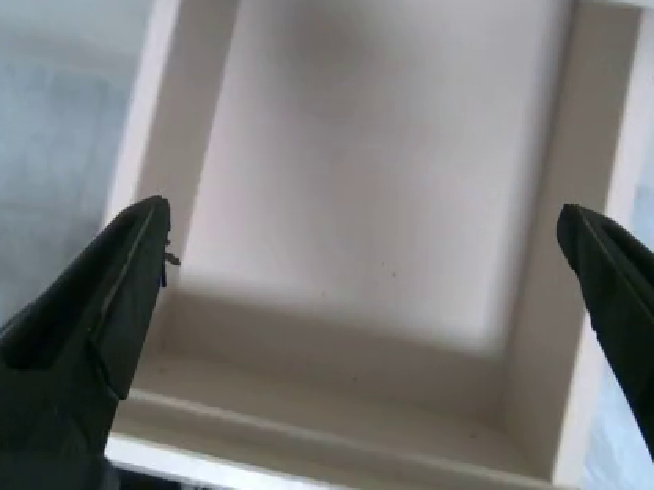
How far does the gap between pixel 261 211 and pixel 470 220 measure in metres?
0.20

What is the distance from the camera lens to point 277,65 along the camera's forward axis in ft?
1.59

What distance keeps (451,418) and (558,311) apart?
0.467ft

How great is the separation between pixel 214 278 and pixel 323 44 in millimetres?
246

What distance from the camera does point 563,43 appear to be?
0.47 m

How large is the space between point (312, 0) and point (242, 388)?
36.0 centimetres

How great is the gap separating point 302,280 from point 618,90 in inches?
11.88

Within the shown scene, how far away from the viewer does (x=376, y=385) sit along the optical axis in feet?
1.60

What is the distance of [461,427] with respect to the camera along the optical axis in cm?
43.9

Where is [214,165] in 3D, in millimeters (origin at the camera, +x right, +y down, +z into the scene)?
(-107, -76, 488)

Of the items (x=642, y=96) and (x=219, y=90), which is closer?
(x=642, y=96)

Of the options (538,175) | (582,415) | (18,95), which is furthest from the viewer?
(18,95)

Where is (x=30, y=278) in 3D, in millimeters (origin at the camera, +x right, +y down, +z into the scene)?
(-522, 59, 908)

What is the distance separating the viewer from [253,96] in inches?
19.14

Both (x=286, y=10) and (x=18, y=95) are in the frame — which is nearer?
(x=286, y=10)

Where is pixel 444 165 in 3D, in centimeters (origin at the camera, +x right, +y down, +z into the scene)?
(11.0, -7.5, 48.3)

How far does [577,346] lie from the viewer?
1.159ft

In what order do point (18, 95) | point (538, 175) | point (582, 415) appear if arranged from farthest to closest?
1. point (18, 95)
2. point (538, 175)
3. point (582, 415)

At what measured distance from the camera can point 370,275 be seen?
489 millimetres

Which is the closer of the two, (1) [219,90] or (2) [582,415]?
(2) [582,415]

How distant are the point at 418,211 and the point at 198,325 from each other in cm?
23.5

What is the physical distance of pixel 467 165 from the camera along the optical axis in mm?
482

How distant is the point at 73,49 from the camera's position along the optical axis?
65.7 centimetres
